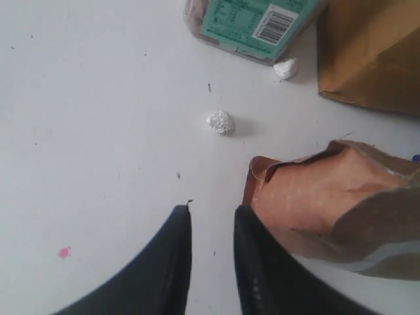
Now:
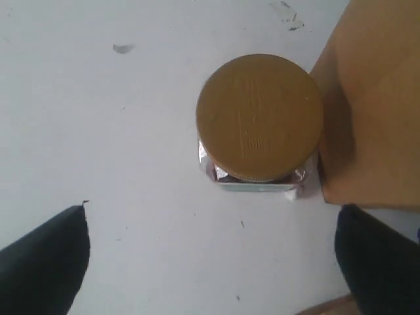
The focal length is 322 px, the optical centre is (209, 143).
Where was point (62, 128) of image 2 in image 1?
out of view
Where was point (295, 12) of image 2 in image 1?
out of view
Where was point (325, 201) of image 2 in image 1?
[320, 93]
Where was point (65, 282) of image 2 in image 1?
on the gripper
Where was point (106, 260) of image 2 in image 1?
out of view
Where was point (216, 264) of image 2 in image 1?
[157, 126]
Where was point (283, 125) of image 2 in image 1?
out of view
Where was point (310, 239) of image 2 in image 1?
[292, 131]
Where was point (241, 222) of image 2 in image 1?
[208, 84]
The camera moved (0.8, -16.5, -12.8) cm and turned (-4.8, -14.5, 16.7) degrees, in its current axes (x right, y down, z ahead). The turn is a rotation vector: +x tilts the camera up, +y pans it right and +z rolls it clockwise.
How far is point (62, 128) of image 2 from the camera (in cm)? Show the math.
Match in image 1: out of view, so can't triangulate
Estimated depth ~ 42.5 cm
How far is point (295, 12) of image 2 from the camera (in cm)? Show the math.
Match in image 1: out of view, so can't triangulate
Estimated depth ~ 43.1 cm
